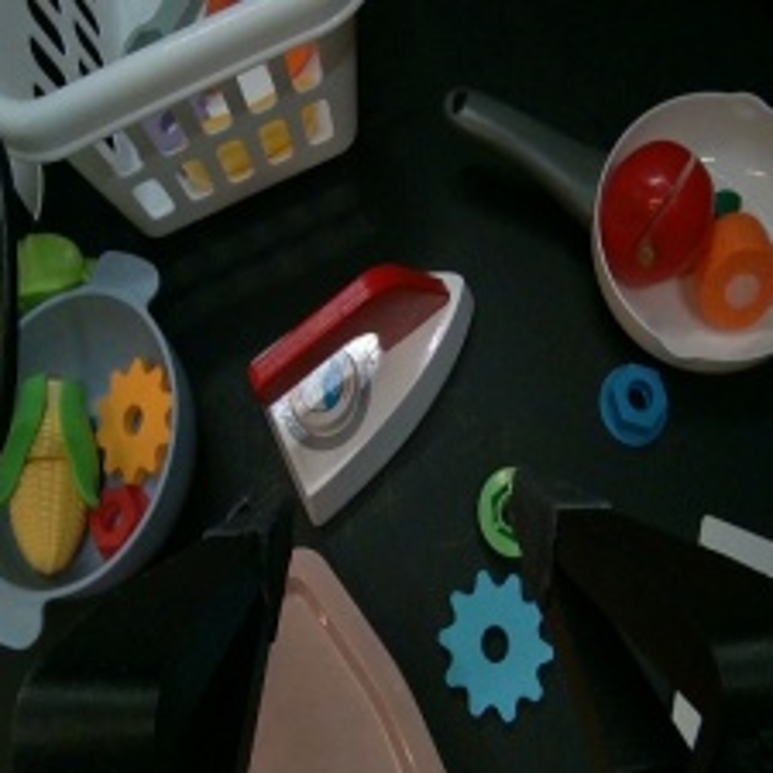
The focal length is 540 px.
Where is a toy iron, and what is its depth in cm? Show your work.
Location: (352, 383)
Endpoints: (319, 313), (412, 432)
Apparent size = √((412 − 319)² + (432 − 313)²) = 151 px
Actual size ≈ 7.4 cm
Depth = focal length × actual size / apparent size = 540 × 7.4 / 151 = 26.5 cm
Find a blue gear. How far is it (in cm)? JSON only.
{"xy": [489, 681], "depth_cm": 24.9}
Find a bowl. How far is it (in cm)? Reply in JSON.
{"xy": [87, 334], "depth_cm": 29.0}
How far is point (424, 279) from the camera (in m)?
0.26
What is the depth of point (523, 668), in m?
0.25
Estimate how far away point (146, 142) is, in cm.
26.4
